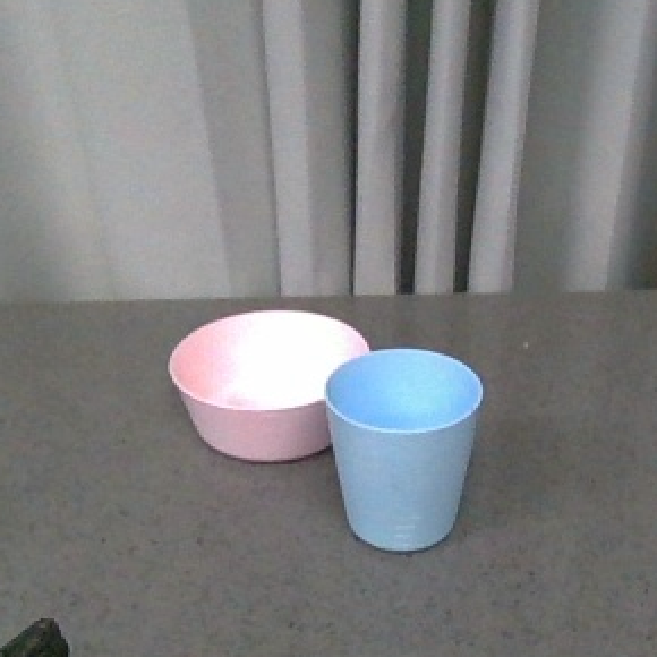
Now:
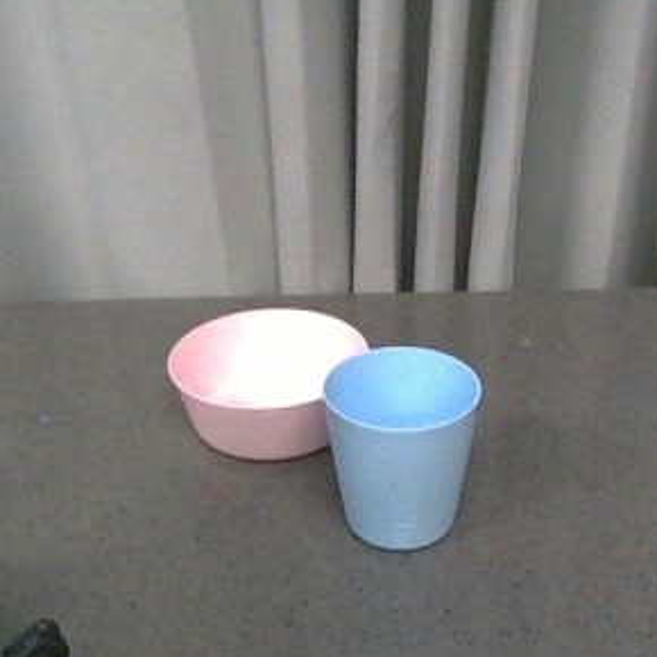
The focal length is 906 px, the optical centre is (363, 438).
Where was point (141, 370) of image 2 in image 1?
[142, 371]
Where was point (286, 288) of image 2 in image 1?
[287, 290]
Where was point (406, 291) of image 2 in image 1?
[406, 293]
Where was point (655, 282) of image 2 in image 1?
[655, 284]
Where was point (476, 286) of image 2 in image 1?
[477, 288]
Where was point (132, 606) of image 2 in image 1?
[134, 607]
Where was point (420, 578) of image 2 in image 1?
[421, 580]
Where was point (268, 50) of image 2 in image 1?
[269, 53]
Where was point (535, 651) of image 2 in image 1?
[536, 652]
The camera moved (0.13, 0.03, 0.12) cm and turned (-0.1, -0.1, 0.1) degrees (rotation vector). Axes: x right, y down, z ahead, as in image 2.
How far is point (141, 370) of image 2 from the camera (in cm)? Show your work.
In image 1: (142, 371)
Lens distortion: small
Without the rotation = (142, 371) rotated by (0.1, 0.1, -0.1) degrees = (144, 370)
Parallax in x = 144 − 141 = 3 px, too small to triangulate
Estimated depth ≈ 61.1 cm
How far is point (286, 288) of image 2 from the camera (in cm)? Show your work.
In image 1: (287, 290)
Lens distortion: small
Without the rotation = (287, 290) rotated by (0.1, 0.1, -0.1) degrees = (288, 289)
Parallax in x = 288 − 286 = 2 px, too small to triangulate
Estimated depth ≈ 71.3 cm
